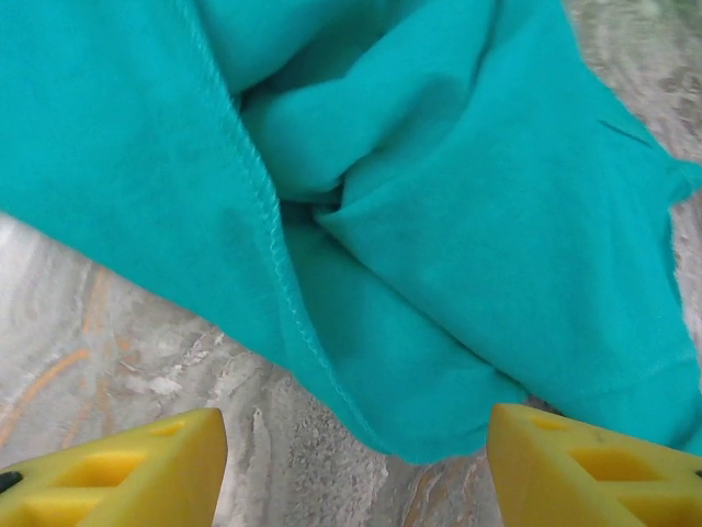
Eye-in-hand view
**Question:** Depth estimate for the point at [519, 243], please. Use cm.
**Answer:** The depth is 16.0 cm.

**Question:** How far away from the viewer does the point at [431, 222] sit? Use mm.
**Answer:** Its depth is about 152 mm.

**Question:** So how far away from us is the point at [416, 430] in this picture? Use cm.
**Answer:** It's 16.0 cm away.

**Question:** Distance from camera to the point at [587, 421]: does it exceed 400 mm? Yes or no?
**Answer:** no

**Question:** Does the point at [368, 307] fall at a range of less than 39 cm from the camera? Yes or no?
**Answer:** yes

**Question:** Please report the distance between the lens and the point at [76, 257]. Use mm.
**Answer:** 142 mm, roughly.

